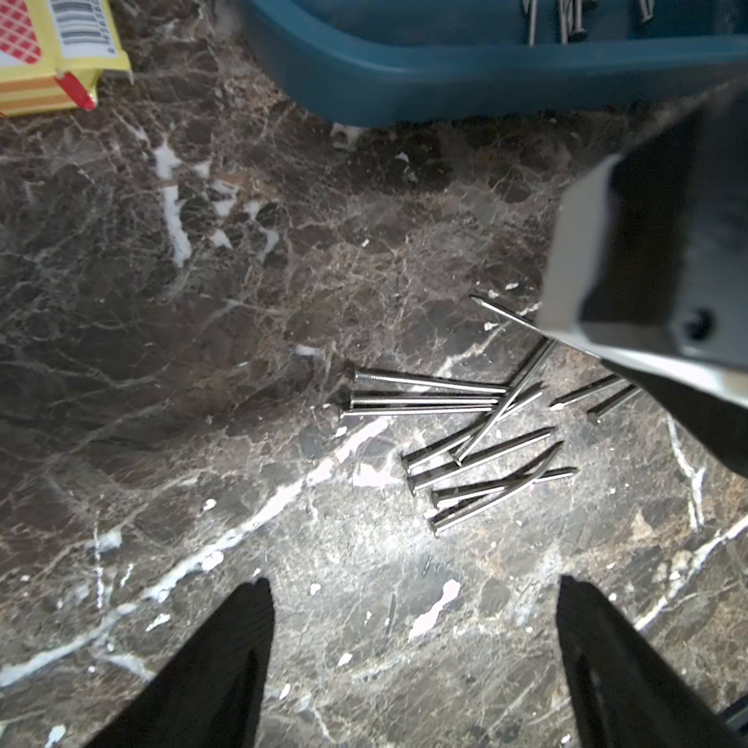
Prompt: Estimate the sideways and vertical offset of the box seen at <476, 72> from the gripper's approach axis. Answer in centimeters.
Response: Right 1.5 centimeters, up 10.2 centimeters.

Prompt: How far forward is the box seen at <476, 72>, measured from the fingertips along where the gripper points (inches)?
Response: Approximately 2.5 inches.

